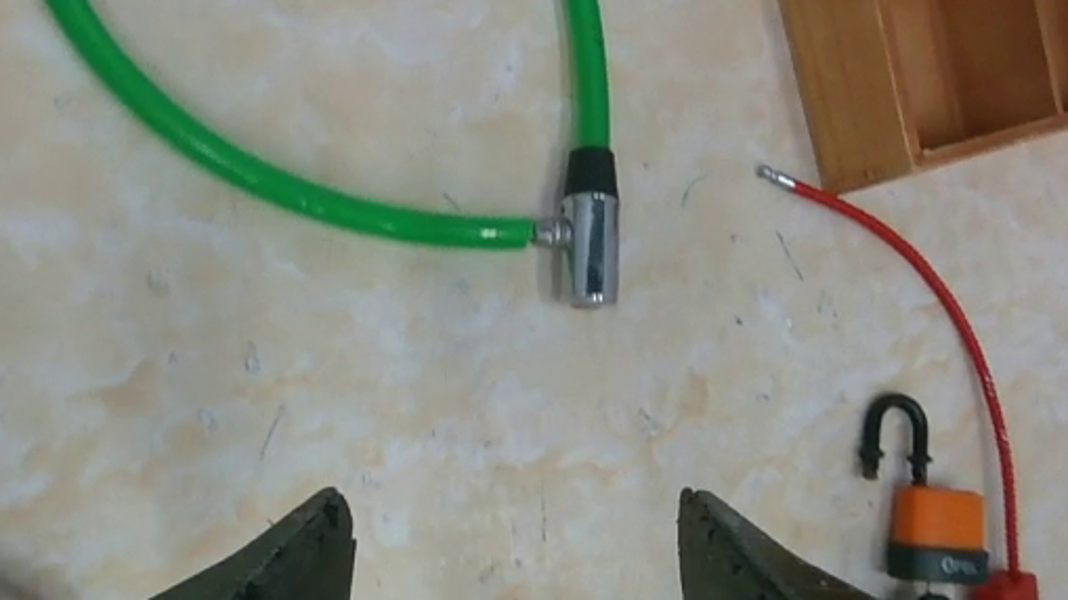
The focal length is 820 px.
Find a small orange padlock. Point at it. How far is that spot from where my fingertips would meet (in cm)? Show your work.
Where the fingertips would meet: pixel (517, 514), depth: about 14.9 cm
Small orange padlock: pixel (936, 542), depth: about 36.0 cm
Ahead = object depth - fingertip depth = 36.0 - 14.9 = 21.1 cm
Right of the fingertips: about 18.7 cm
Down from the fingertips: about 4.0 cm
Total distance = sqrt(ahead^2 + right^2 + down^2) = sqrt(21.1^2 + 18.7^2 + 4.0^2) = 28.5 cm
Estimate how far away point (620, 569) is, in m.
0.329
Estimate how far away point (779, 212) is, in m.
0.351
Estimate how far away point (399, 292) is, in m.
0.295
